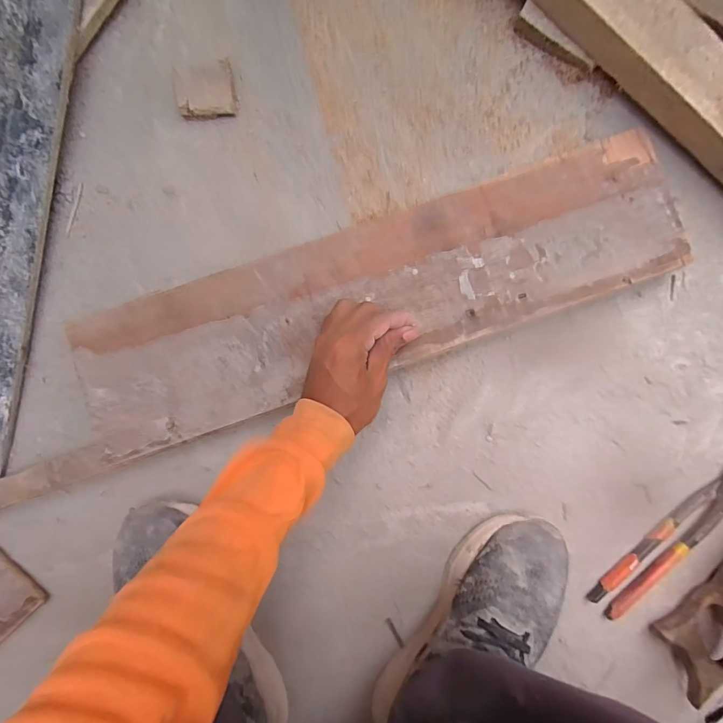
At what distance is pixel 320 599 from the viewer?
0.469 meters

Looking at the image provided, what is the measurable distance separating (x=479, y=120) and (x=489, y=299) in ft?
0.597

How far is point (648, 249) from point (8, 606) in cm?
75.6

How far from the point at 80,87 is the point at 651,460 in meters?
0.686

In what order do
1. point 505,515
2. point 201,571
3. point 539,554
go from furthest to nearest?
point 505,515, point 539,554, point 201,571

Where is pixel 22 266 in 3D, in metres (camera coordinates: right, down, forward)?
(-0.319, -0.089, 0.398)

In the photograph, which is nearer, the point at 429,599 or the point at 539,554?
the point at 539,554

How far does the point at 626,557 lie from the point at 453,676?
0.795 ft

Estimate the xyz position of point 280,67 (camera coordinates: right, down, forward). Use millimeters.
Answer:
(-79, -285, 410)

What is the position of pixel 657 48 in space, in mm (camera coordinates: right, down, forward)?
(262, -276, 373)

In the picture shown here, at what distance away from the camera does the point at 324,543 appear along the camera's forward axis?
463 mm

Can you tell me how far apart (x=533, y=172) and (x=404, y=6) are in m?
0.201

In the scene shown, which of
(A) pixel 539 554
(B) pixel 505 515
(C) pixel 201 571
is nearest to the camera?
(C) pixel 201 571

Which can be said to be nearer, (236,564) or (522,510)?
(236,564)

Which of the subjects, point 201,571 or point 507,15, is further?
point 507,15

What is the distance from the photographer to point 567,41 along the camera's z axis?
0.400 metres

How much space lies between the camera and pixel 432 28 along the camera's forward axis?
1.350ft

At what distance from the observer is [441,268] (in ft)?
1.351

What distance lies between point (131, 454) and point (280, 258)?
234mm

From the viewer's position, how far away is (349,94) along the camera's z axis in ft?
1.356

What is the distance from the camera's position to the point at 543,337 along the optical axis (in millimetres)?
439

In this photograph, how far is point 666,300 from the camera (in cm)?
44.9

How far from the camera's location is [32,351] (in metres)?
0.427
